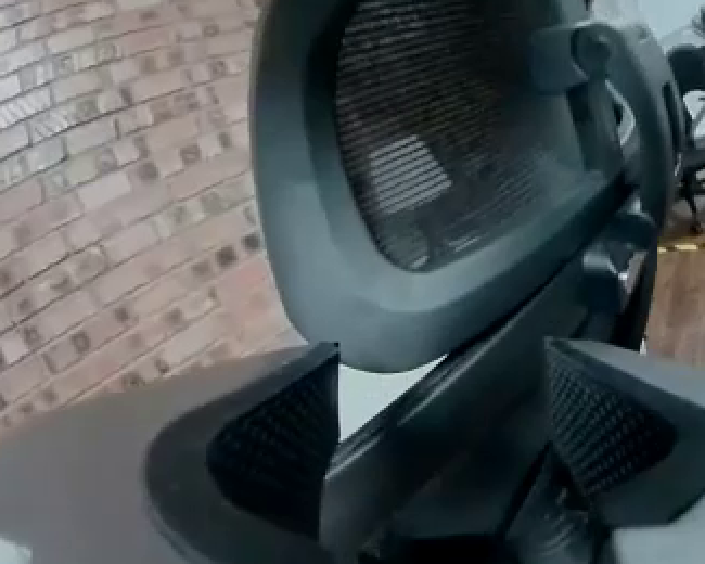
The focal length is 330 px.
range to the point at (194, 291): 28 inches
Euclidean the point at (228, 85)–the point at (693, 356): 64 inches
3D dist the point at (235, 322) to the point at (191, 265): 6 inches
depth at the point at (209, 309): 29 inches
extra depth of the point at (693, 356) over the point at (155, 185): 4 inches
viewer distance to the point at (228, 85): 27 inches
